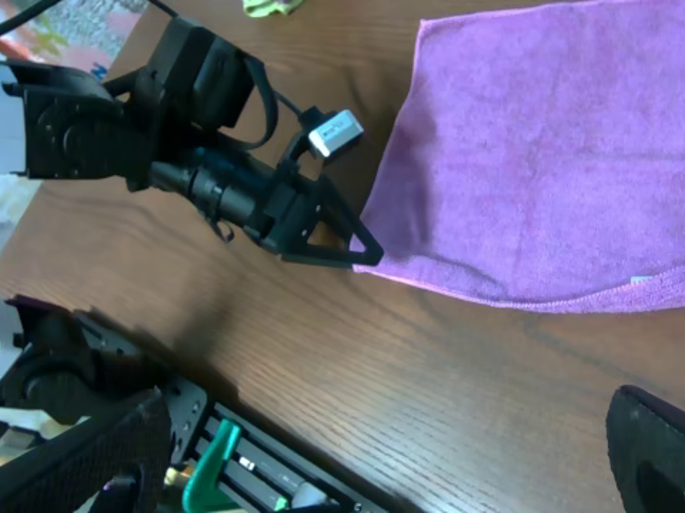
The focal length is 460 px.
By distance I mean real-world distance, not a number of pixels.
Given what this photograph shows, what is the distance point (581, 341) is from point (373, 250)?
164 millimetres

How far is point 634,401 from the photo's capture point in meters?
0.081

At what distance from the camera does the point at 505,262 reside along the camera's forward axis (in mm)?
357

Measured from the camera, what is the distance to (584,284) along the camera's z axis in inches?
12.59

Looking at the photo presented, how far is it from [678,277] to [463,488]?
0.665 feet

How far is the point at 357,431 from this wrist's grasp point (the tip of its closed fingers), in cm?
30.3

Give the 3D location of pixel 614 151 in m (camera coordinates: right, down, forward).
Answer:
(0.211, -0.081, 0.340)

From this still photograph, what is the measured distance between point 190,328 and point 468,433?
1.086 feet

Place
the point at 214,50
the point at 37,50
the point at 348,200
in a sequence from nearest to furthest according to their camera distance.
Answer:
the point at 214,50
the point at 348,200
the point at 37,50

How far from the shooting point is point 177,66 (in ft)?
1.064

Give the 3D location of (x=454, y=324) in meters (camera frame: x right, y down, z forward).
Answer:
(0.090, 0.054, 0.363)

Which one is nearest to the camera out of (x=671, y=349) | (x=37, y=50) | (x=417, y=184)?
(x=671, y=349)

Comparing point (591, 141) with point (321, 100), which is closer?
point (591, 141)

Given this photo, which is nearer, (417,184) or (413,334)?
(413,334)

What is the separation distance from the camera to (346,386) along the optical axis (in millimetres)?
398

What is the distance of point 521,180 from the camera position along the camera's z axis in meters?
0.374

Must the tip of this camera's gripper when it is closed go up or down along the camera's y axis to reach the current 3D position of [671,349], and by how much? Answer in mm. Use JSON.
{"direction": "down", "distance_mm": 26}

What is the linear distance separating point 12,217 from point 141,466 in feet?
3.917

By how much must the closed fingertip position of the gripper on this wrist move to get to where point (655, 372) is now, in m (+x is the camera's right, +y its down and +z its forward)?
(0.192, 0.040, 0.184)

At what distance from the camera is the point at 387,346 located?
389mm

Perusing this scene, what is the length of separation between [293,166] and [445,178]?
0.145m

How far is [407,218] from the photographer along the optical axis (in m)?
0.422

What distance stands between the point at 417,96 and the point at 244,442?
0.369 metres

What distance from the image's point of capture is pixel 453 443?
1.091 ft

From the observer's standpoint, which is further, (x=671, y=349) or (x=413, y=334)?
(x=413, y=334)

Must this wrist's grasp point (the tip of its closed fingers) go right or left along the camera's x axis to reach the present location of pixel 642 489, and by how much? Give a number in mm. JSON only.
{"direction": "right", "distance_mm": 46}

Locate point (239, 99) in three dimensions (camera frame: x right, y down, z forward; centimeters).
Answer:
(-7.6, -11.8, 35.3)
